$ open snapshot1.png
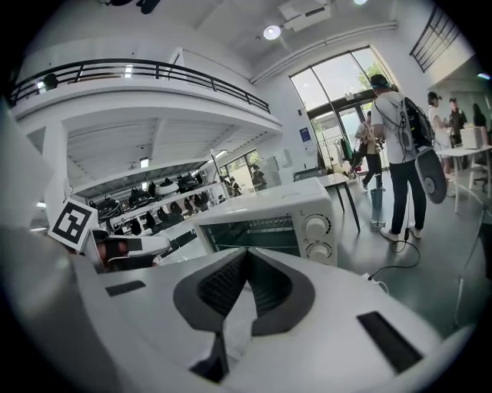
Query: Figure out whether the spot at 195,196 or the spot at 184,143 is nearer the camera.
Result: spot at 195,196
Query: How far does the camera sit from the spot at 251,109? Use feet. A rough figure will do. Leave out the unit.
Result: 8
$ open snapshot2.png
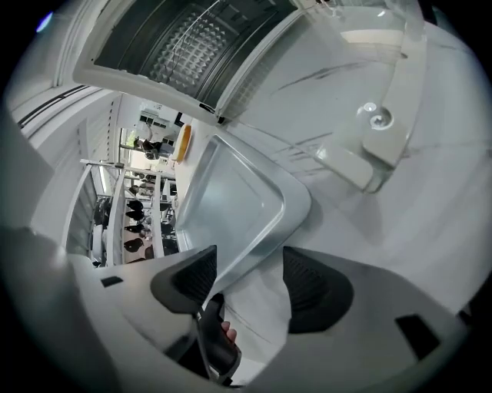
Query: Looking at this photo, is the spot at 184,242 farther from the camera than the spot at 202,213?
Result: Yes.
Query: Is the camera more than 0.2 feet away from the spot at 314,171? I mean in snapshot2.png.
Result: Yes.
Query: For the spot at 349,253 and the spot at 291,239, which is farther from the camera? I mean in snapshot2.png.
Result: spot at 291,239
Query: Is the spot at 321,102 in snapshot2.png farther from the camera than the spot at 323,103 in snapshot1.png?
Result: No.
